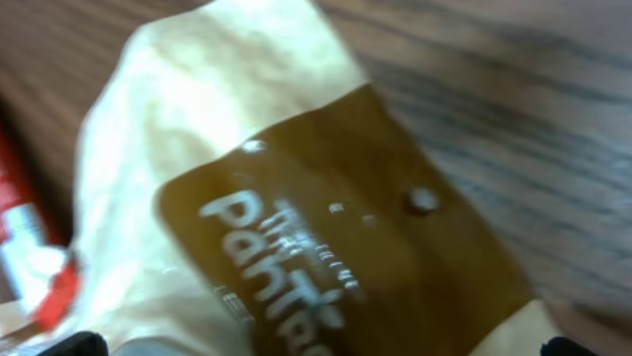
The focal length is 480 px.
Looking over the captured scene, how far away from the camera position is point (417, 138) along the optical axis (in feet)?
0.40

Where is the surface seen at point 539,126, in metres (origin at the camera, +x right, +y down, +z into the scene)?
(0.053, -0.012, 0.112)

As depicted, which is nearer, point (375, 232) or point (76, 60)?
point (375, 232)

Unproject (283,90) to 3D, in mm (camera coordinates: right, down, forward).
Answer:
(-9, -24, 129)

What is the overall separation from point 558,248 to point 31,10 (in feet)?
0.62

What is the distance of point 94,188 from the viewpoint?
14.8cm

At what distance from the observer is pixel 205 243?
0.388 feet

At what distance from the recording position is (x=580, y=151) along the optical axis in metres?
0.11

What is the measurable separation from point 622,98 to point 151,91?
4.71 inches

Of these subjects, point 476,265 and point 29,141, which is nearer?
point 476,265

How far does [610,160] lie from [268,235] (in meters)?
0.08

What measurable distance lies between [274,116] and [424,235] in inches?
1.94

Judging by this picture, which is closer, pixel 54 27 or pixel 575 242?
pixel 575 242

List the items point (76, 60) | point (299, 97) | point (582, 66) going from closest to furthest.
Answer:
point (582, 66) → point (299, 97) → point (76, 60)

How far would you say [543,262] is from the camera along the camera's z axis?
11.2 centimetres

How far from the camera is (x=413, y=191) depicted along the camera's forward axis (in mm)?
121

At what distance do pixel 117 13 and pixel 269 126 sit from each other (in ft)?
0.25

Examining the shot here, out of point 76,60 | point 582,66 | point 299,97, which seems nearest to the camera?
point 582,66

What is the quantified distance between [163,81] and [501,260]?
0.10 metres

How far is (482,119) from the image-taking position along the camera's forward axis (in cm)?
11.7

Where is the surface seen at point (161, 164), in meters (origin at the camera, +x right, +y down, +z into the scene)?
(-0.041, -0.003, 0.128)

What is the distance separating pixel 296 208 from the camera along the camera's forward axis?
118 mm

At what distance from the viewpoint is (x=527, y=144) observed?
11.3 centimetres
